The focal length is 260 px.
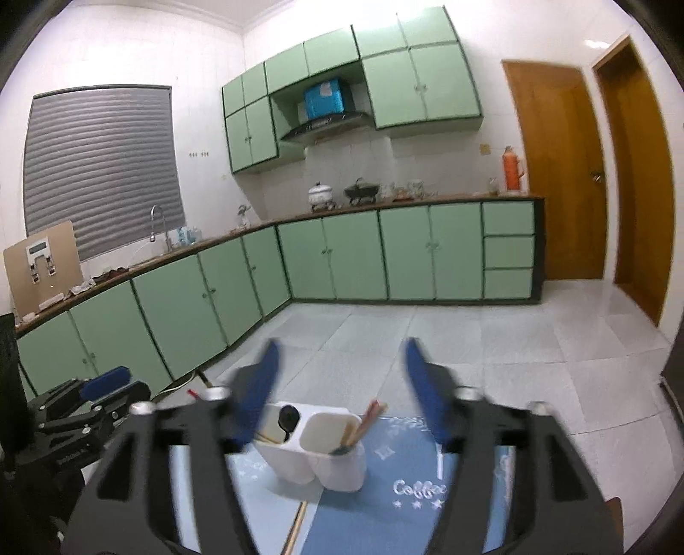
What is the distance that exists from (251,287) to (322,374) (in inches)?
37.88

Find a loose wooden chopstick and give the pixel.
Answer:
[297, 525]

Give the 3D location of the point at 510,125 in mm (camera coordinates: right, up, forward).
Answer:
(1415, 1298, 1583)

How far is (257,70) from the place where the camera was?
183.5 cm

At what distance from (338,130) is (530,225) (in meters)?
1.746

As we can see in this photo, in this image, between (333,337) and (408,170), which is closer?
(333,337)

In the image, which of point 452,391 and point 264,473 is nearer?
point 452,391

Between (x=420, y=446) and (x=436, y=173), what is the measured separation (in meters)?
2.165

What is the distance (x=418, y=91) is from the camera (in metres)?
1.453

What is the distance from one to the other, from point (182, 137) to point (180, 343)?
5.913 feet

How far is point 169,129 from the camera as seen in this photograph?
1657 millimetres

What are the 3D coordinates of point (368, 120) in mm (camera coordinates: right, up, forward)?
(210, 1290, 1846)

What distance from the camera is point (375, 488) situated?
0.289 m

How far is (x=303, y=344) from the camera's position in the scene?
5.624 feet

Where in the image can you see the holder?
(314, 448)

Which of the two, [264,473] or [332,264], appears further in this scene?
[332,264]

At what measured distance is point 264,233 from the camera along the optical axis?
212.3cm

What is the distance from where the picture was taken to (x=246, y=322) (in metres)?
1.892

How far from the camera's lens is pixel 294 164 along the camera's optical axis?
8.330 ft
